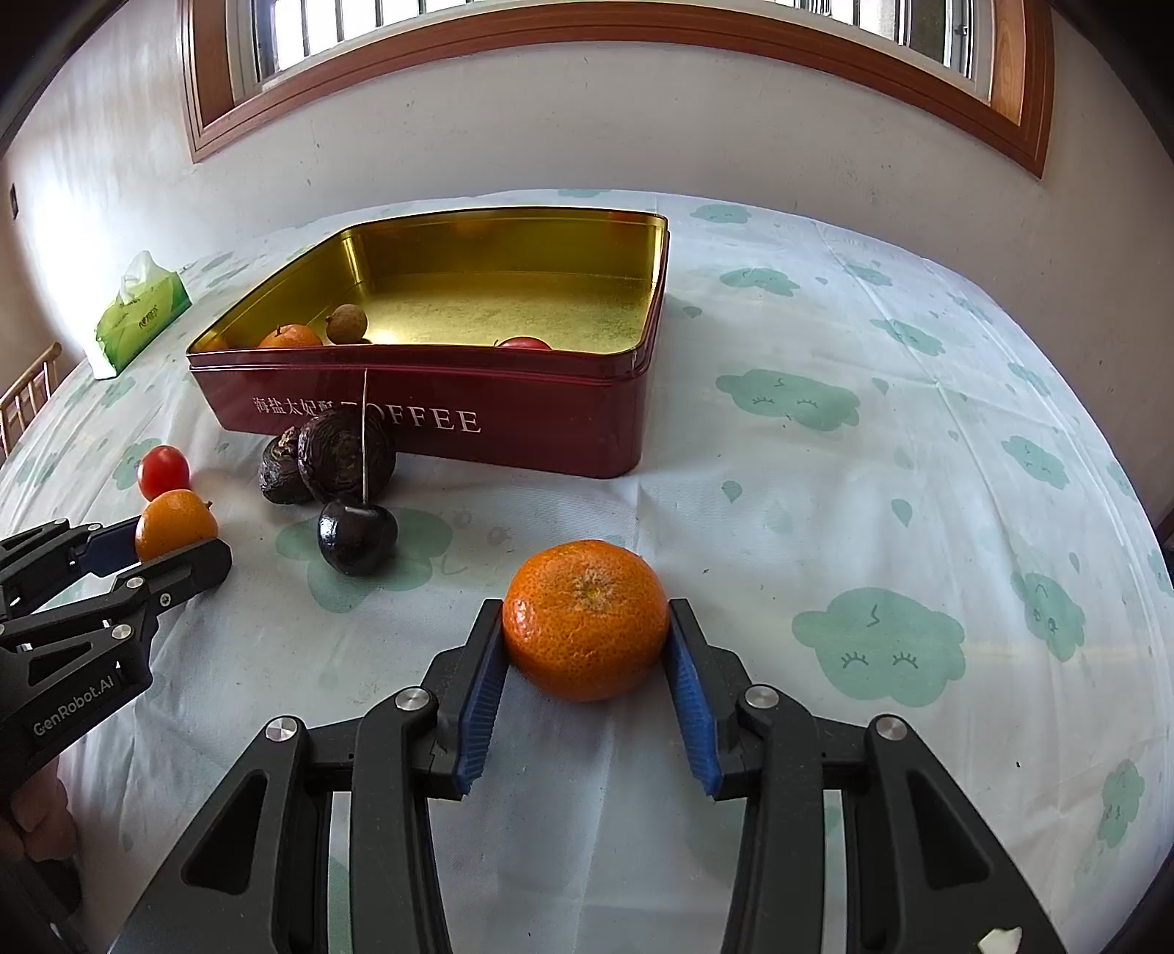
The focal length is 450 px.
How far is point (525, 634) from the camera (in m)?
0.099
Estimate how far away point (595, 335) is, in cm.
22.7
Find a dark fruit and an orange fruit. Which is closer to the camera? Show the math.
Dark fruit: pixel (356, 534), depth ≈ 12.6 cm
Orange fruit: pixel (585, 614), depth ≈ 9.8 cm
Compare the depths: 9.8 < 12.6
Closer: orange fruit
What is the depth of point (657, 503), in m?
0.155
